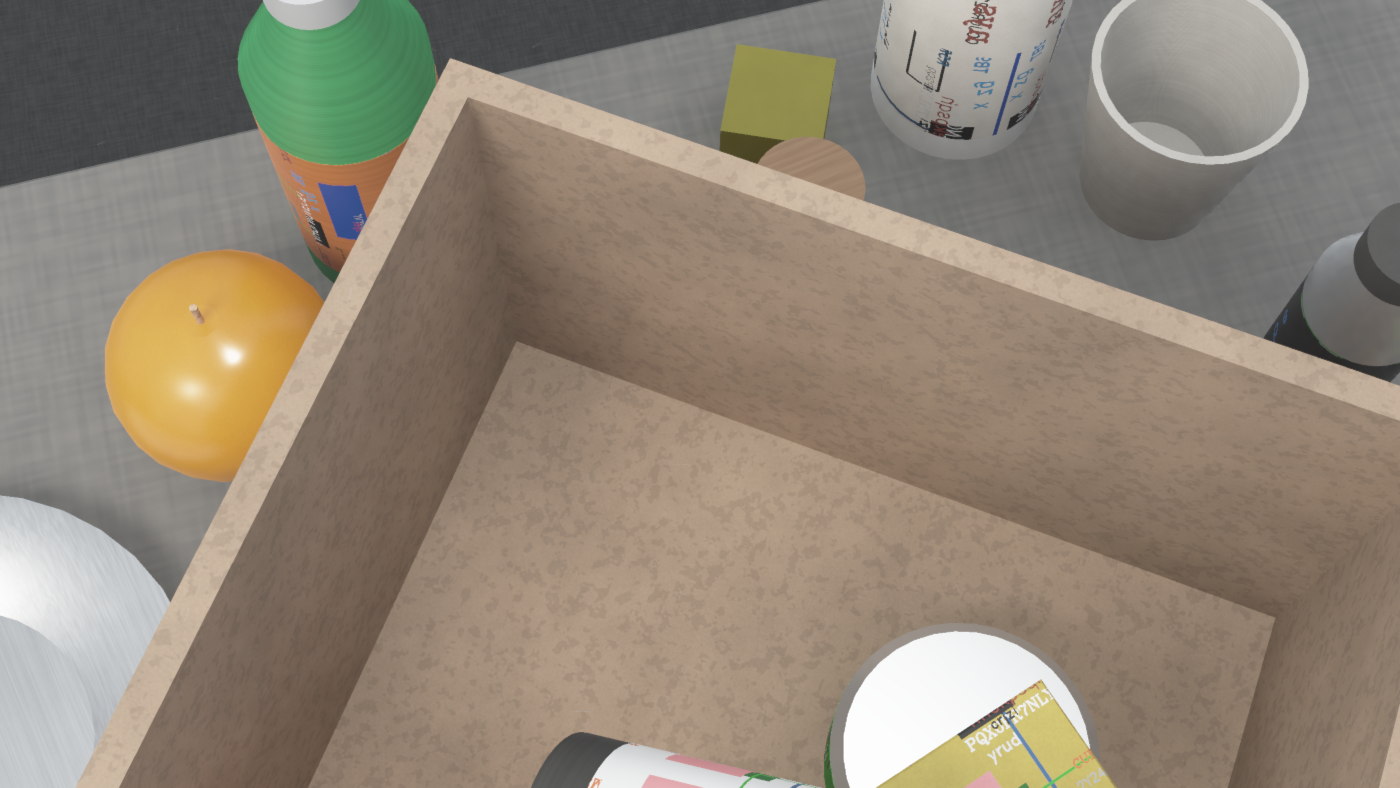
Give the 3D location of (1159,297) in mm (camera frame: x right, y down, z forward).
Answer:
(168, -35, 688)

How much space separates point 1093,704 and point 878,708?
84 mm

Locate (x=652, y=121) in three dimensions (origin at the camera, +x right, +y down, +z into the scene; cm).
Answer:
(-1.8, -10.3, 71.4)

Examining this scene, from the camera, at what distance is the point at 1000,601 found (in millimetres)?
640

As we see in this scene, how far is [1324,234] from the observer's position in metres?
0.698

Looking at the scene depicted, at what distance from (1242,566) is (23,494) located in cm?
41.5

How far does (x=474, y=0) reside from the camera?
68.69 inches

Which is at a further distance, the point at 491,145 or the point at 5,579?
the point at 5,579

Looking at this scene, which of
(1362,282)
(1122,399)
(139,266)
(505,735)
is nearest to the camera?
(1122,399)

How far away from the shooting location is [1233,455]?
21.30 inches

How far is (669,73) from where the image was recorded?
0.722 meters

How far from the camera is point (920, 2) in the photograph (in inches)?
24.88

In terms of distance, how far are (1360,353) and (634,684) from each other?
0.259 meters

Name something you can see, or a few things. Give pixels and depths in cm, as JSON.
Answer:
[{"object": "cube", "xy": [774, 100], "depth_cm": 67.5}]

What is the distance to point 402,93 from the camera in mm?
581

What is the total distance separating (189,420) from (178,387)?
11 millimetres

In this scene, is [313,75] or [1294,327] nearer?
[313,75]

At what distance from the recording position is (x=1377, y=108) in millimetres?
719
